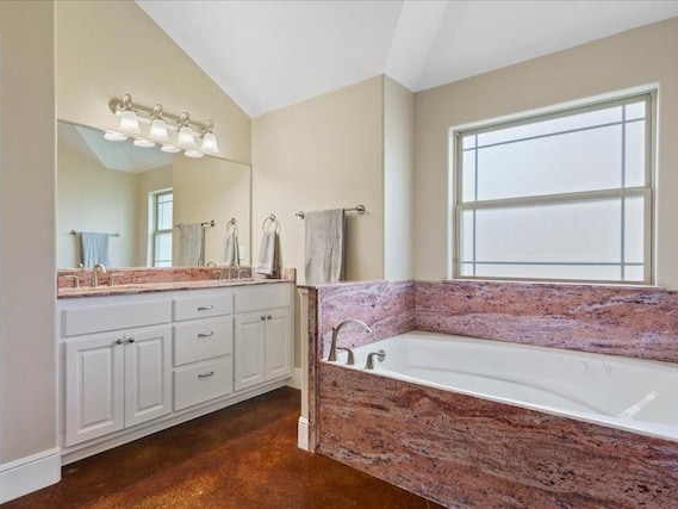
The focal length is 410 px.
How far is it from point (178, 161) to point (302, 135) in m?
0.99

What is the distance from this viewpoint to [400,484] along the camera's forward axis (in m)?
1.94

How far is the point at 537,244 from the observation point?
2.87 m

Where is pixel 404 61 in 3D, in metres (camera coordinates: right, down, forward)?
(0.46, -1.36, 2.92)

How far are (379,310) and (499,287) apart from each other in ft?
2.77

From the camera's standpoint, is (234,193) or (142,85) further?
(234,193)

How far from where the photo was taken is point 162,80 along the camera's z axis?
2.97 m

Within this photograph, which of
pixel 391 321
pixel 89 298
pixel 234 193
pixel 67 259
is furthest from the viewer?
pixel 234 193

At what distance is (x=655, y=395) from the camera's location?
82.3 inches

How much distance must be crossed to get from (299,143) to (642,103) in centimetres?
228

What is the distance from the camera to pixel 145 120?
2.87 m

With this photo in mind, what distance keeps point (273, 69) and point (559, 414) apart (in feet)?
9.44

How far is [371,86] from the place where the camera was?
295 centimetres

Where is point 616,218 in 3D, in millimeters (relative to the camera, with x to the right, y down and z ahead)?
(1706, -220, 2593)

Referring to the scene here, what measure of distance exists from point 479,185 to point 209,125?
2.15 meters

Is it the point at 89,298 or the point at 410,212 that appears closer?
the point at 89,298

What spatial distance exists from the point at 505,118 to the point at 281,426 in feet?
8.44

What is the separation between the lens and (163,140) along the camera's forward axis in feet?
9.68

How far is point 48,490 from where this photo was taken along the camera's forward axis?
183 cm

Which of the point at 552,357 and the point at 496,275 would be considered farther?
the point at 496,275

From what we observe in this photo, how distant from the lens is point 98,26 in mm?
2587

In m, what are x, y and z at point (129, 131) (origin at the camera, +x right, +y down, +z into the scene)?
(-1.43, -0.84, 2.75)

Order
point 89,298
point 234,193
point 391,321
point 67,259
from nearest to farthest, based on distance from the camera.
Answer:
point 89,298, point 67,259, point 391,321, point 234,193
